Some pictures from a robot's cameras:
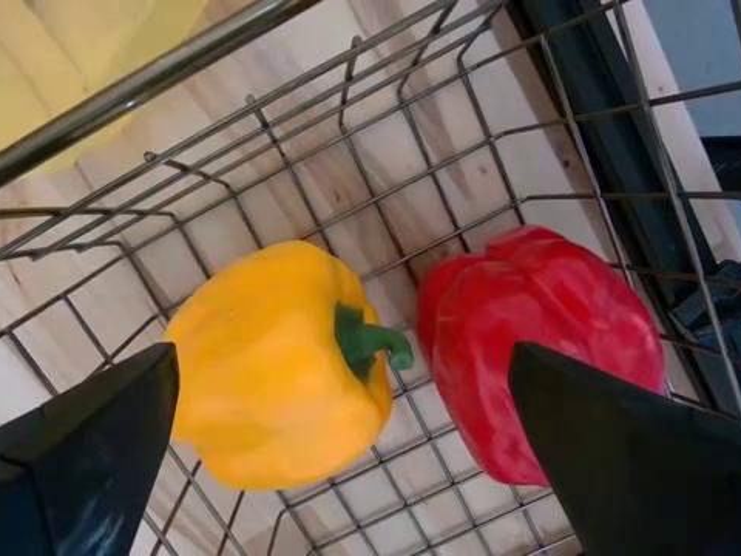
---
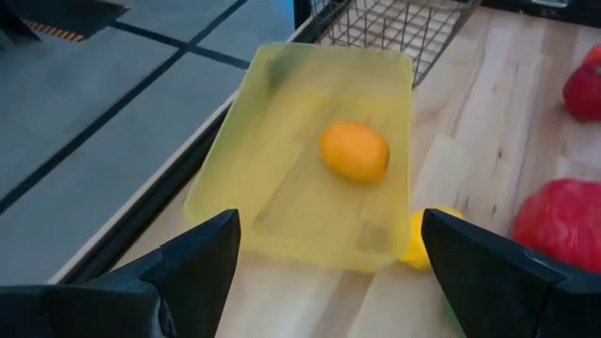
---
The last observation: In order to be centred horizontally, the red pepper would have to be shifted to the left.
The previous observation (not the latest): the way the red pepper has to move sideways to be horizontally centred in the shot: left.
